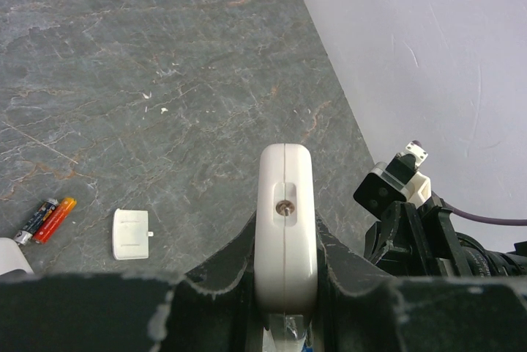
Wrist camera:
A grasp on the white remote requires a jaw opening of about 17 millimetres.
The span of the white remote along its longest direction is 50 millimetres.
Depth comparison of the white remote and the white battery cover: the farther is the white battery cover.
